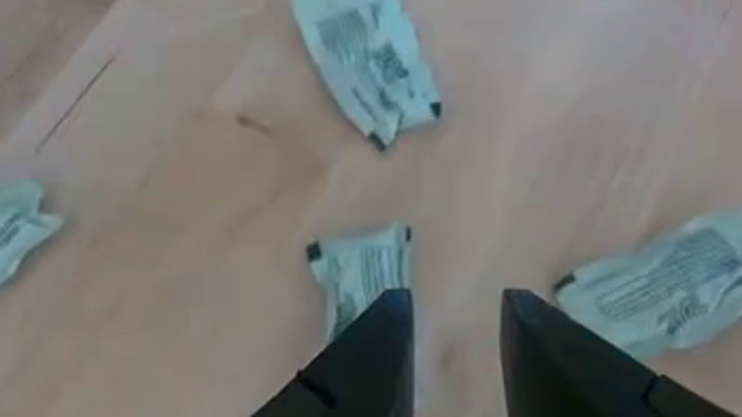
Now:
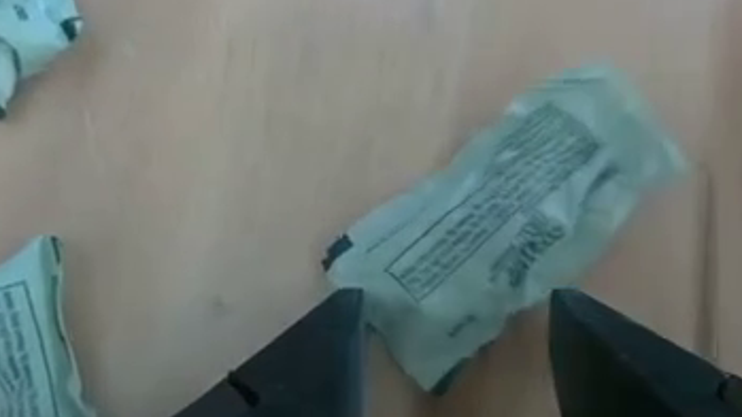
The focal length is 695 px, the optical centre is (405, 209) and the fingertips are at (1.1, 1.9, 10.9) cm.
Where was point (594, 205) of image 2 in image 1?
[729, 298]
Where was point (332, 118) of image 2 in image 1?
[573, 199]
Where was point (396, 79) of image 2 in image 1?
[619, 187]
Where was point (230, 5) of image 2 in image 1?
[526, 112]
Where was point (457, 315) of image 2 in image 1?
[633, 339]
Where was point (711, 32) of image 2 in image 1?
out of view
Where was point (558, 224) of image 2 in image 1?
[704, 303]
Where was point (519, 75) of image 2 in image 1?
[697, 205]
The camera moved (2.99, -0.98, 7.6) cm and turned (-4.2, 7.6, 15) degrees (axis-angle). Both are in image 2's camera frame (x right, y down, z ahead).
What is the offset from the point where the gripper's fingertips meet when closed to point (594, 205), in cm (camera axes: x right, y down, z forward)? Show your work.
Match in image 1: (729, 298)
Lens distortion: small
Without the rotation = (729, 298) rotated by (4.2, -7.6, -15) degrees = (628, 173)
Disparity in x = 628 - 594 = 34 px
Pixels from centre = 628 - 405 = 223 px
Depth = (focal length × move right - pixels from centre × move ahead) / disparity = (695 × 2.99 - 223 × 7.6) / 34 = (2078.05 - 1694.8) / 34 = 383.25 / 34 = 11.3 cm
Right of the camera = (x - centre x) × depth / focal length = (594 - 405) × 11.3 / 695 = 3.1 cm
Down from the camera = (y - centre y) × depth / focal length = (205 - 209) × 11.3 / 695 = -0.1 cm
From the fingertips = (right, down, depth) - fingertips = (3.1, -0.1, 11.3) - (1.1, 1.9, 10.9) = (2.0, -2.0, 0.4) cm
Would the fingertips close on that exact spot? maybe
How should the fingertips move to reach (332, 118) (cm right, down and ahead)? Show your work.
Match in image 1: (573, 199)
Lens distortion: small
Without the rotation = (573, 199) rotated by (4.2, -7.6, -15) degrees = (465, 119)
Disparity in x = 465 - 332 = 133 px
Pixels from centre = 465 - 405 = 60 px
Depth = (focal length × move right - pixels from centre × move ahead) / disparity = (695 × 2.99 - 60 × 7.6) / 133 = (2078.05 - 456) / 133 = 1622.05 / 133 = 12.2 cm
Right of the camera = (x - centre x) × depth / focal length = (332 - 405) × 12.2 / 695 = -1.3 cm
Down from the camera = (y - centre y) × depth / focal length = (118 - 209) × 12.2 / 695 = -1.6 cm
From the fingertips = (right, down, depth) - fingertips = (-1.3, -1.6, 12.2) - (1.1, 1.9, 10.9) = (-2.4, -3.5, 1.3) cm
Would the fingertips close on that exact spot? no
